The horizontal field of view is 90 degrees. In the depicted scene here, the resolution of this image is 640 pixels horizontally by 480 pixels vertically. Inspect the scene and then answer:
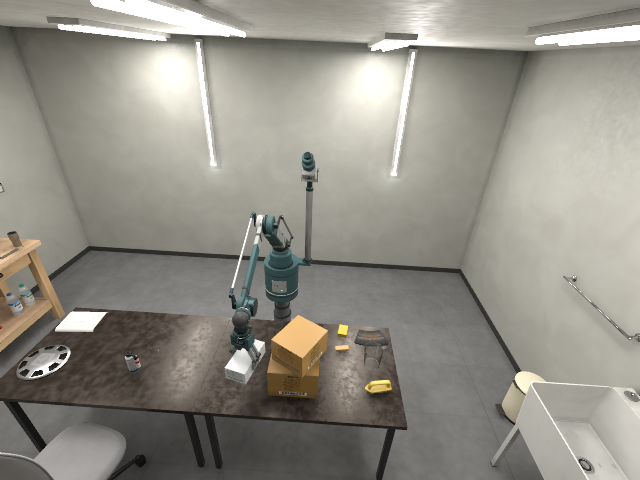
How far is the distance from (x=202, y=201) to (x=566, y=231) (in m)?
3.725

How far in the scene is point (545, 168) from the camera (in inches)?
107.18

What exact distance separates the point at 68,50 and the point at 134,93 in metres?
0.697

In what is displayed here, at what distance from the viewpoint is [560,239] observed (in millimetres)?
2498

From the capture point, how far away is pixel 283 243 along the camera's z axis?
2.423m

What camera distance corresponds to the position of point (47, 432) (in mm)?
2312

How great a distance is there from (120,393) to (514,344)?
3.211 metres

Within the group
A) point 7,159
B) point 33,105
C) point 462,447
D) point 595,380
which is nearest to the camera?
point 595,380

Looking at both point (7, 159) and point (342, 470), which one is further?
point (7, 159)

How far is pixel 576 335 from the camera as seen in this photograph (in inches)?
89.97

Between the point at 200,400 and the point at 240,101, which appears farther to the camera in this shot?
the point at 240,101

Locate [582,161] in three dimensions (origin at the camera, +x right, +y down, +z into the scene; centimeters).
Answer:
(191.6, -57.3, 232.6)

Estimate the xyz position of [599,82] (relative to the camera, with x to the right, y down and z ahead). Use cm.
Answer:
(194.5, -109.6, 221.8)

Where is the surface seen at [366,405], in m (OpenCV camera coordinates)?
(0.270, 0.961, 1.851)

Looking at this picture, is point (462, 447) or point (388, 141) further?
point (388, 141)

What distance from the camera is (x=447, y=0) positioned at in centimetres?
92.3

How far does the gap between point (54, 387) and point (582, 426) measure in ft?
10.420

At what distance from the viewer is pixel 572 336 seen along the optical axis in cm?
232.1

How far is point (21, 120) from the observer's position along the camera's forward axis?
10.974ft

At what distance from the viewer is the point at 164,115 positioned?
11.514 ft

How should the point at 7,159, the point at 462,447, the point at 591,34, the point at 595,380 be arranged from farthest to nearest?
the point at 7,159
the point at 462,447
the point at 595,380
the point at 591,34

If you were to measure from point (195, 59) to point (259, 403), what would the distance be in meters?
3.233

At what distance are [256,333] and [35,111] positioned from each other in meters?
3.586
